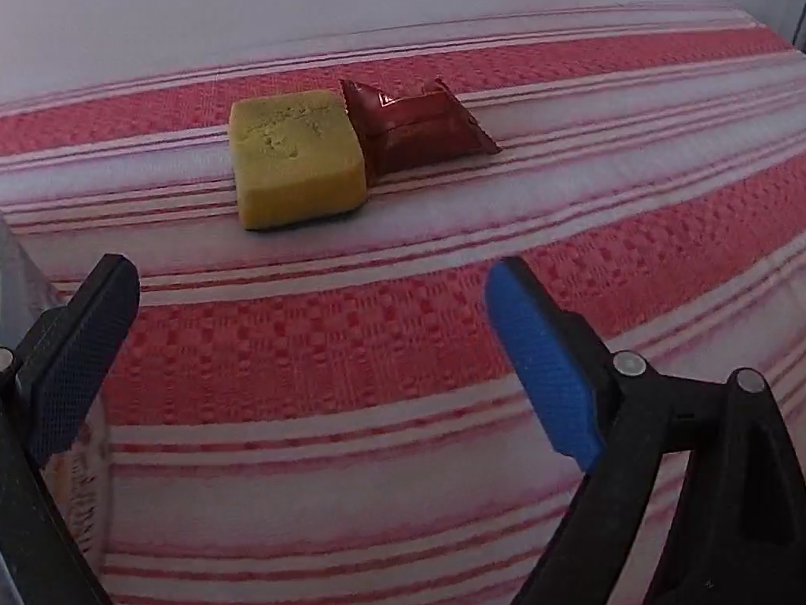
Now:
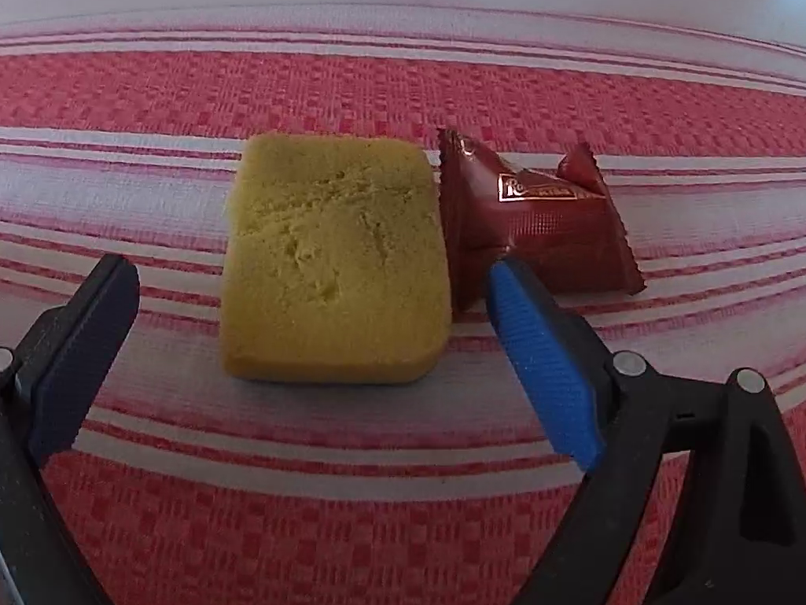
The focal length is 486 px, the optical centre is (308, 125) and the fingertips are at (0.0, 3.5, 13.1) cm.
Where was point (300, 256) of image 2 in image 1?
[274, 143]
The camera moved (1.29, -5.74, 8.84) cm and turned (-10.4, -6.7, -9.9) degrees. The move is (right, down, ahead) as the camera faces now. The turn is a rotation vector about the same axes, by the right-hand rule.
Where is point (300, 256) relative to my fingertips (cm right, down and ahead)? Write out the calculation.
Same point in image 1: (274, 143)
Lens distortion: small
Corrected for the turn = (274, 143) rotated by (10.4, 6.7, 9.9) degrees = (336, 53)
Parallax in y = 53 - 256 = -203 px
Pixels from centre = 53 - 125 = -72 px
Depth = (focal length * move down - pixels from centre * move ahead) / parallax = (486 * (-5.74) - (-72) * 8.84) / (-203) = (-2789.64 - (-636.48)) / (-203) = -2153.16 / (-203) = 10.6 cm
Right of the camera = (x - centre x) * depth / focal length = (300 - 308) * 10.6 / 486 = -0.2 cm
Down from the camera = (y - centre y) * depth / focal length = (256 - 125) * 10.6 / 486 = 2.9 cm
From the fingertips = (right, down, depth) - fingertips = (-0.2, 2.9, 10.6) - (0.0, 3.5, 13.1) = (-0.2, -0.6, -2.5) cm
Between the fingers? maybe
